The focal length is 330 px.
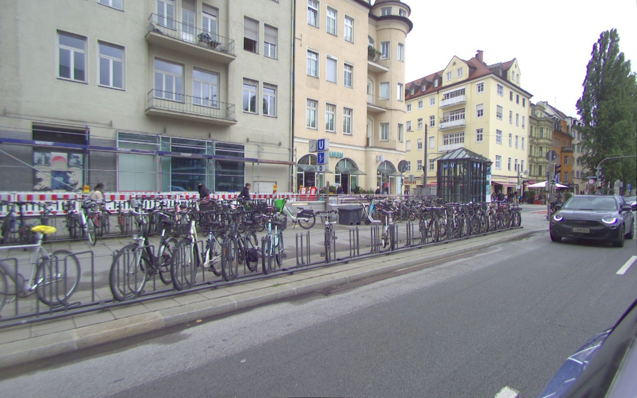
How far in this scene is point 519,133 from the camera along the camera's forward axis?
53161 mm

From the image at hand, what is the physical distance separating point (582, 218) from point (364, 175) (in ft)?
65.5

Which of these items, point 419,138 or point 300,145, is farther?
point 419,138

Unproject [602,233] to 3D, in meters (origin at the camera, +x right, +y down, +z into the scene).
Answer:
(8.37, 1.07, 9.54)

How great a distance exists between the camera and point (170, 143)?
18645mm

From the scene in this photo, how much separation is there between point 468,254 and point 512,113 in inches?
2077

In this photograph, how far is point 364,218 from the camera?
16.0 metres

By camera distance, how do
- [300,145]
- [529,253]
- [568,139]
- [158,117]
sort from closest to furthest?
[529,253] → [158,117] → [300,145] → [568,139]

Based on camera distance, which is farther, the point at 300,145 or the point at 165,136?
the point at 300,145

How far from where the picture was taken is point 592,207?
10217 mm

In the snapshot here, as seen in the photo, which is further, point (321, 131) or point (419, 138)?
point (419, 138)

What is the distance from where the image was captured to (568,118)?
75540mm

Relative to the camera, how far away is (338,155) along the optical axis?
2736cm

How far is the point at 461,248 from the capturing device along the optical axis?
8384mm

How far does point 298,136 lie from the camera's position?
24.6 metres

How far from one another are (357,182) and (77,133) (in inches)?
797

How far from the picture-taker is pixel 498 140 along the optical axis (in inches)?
1888

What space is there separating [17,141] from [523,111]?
206 feet

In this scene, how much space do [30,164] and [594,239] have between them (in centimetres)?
2259

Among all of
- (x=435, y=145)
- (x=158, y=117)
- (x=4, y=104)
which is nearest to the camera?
(x=4, y=104)

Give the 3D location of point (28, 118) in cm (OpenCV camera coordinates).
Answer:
(-1219, -314, 1406)

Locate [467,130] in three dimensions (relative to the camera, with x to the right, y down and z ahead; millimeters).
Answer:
(23120, -9437, 49631)

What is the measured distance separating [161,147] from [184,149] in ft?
4.15
